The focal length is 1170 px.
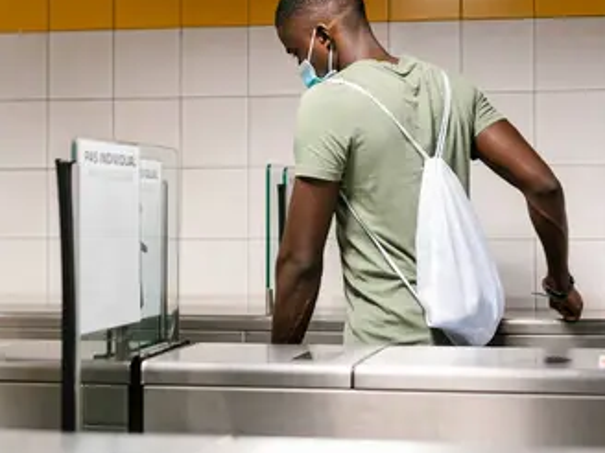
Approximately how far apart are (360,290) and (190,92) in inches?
73.8

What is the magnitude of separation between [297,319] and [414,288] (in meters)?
0.25

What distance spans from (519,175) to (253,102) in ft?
5.53

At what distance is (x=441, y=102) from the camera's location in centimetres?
252

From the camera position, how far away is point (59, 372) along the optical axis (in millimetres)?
1948

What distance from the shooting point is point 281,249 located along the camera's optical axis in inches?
93.6

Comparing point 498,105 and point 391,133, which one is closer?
point 391,133

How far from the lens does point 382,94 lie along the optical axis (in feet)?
8.01

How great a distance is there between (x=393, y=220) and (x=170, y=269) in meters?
0.48

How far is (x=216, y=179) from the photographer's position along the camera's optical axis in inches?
164

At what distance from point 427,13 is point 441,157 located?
1.61 m

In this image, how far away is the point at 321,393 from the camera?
1.93 metres

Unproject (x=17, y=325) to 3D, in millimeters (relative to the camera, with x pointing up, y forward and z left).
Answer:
(-273, 3348, 789)

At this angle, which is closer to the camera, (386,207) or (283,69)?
(386,207)

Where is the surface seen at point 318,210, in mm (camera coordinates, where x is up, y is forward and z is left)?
(31, 2351, -32)

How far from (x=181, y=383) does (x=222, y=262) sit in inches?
84.7

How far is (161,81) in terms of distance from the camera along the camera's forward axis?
4199 mm

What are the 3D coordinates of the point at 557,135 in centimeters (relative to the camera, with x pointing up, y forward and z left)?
(31, 387, -85)

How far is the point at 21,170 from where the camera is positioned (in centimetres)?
433

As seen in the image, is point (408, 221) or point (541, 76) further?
point (541, 76)

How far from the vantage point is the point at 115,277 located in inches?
79.9
